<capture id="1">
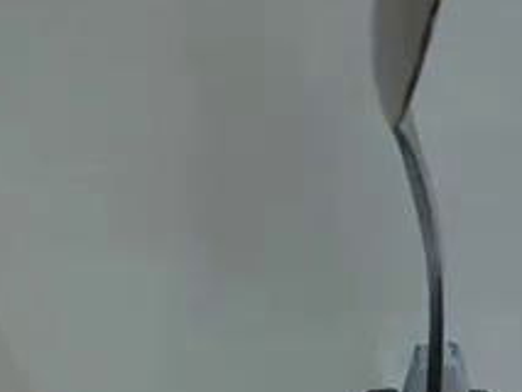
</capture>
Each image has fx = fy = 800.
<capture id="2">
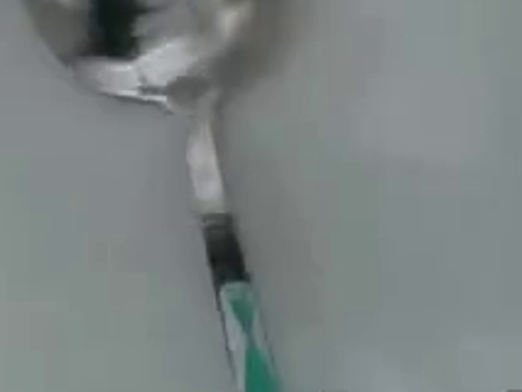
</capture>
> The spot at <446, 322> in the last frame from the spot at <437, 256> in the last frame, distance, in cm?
The distance is about 1.2 cm.
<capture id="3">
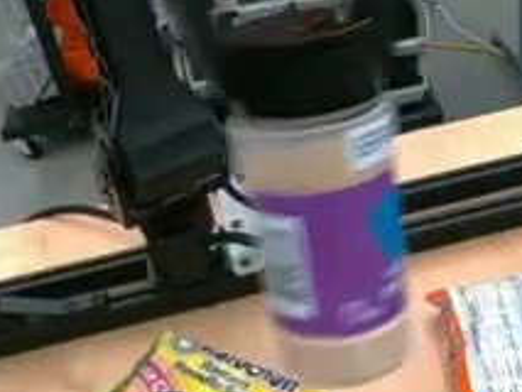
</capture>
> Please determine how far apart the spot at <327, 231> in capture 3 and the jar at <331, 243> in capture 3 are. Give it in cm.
0.4 cm
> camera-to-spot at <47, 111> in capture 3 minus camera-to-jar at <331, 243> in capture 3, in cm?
Around 260.6 cm deeper.
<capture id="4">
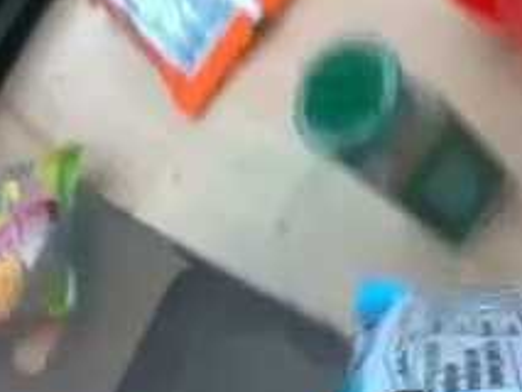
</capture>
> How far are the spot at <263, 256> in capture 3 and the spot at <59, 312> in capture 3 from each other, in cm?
Estimated: 39.3 cm.
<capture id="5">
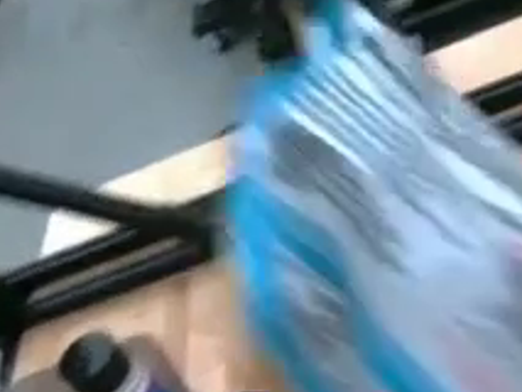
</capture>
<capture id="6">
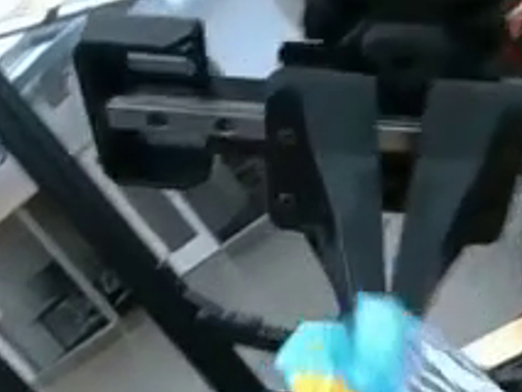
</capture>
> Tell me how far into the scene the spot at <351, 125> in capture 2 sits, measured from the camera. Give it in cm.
The spot at <351, 125> in capture 2 sits about 12.7 cm away.
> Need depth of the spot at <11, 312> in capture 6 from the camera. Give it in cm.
Roughly 549.0 cm from the viewpoint.
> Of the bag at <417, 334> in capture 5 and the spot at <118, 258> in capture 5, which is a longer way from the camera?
the spot at <118, 258> in capture 5
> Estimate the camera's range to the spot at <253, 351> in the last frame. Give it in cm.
Looks like 79.9 cm.
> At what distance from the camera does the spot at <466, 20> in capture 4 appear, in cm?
Maybe 40.0 cm.
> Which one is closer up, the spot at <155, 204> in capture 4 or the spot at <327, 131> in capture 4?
I'd say the spot at <327, 131> in capture 4.
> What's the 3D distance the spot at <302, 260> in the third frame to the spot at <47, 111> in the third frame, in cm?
Estimated: 271.9 cm.
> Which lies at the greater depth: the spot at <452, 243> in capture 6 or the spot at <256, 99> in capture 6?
The spot at <256, 99> in capture 6 is the more distant one.
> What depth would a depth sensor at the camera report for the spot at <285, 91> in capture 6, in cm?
21.5 cm or so.
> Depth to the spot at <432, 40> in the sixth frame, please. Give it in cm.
I'd say 22.6 cm.
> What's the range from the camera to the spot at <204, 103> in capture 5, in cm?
265.1 cm.
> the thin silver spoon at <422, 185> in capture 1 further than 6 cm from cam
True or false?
true
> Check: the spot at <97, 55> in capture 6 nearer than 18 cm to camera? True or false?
false
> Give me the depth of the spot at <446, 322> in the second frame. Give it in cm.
Roughly 13.1 cm.
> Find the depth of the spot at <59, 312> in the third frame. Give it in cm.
About 60.5 cm from the camera.
